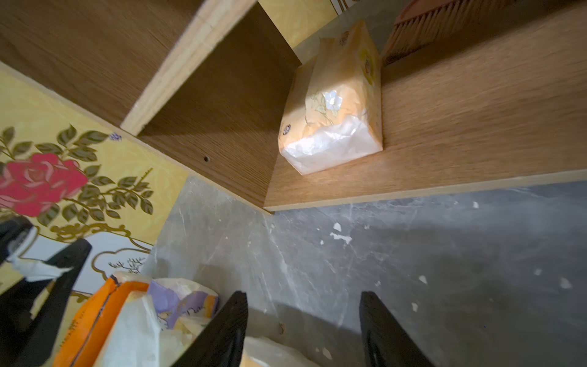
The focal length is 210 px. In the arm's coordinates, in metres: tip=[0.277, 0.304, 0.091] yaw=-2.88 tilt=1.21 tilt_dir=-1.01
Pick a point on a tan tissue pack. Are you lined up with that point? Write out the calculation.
Tan tissue pack: pixel (333, 111)
Spot straight below the gripper: (372, 319)
Offset right in the image ≈ 0.025 m (as if seen from straight overhead; perspective puts the point's pixel left of the landing spot)
Offset up in the image ≈ 0.124 m
Image right, in the arm's axes = (cos(yaw), sin(yaw)) = (cos(-2.88), sin(-2.88)) = (-0.966, -0.259)
Image up, in the arm's axes = (-sin(yaw), cos(yaw)) = (0.259, -0.966)
Move = offset right * image right + offset up * image up = 0.025 * (-0.966, -0.259) + 0.124 * (0.259, -0.966) = (0.008, -0.126) m
Target = tip + move = (0.277, 0.304) + (0.008, -0.126) = (0.285, 0.178) m
Length of the move = sqrt(0.008^2 + (-0.126)^2) = 0.126 m
Lined up (within 0.02 m)? 0.126 >= 0.02, so no
